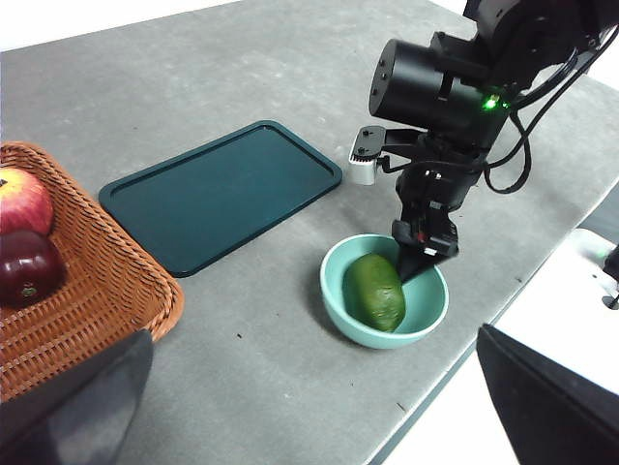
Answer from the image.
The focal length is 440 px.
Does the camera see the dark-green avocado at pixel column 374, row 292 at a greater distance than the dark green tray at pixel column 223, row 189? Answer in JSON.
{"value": false}
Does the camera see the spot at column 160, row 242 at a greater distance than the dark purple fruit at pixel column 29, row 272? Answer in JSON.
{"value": true}
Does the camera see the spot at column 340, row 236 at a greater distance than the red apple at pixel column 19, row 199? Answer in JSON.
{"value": true}
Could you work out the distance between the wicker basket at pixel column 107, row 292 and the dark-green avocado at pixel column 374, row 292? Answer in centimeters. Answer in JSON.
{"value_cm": 25.0}
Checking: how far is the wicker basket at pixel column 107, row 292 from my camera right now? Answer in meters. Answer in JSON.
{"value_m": 0.414}
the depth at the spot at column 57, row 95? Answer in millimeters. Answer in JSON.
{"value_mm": 632}
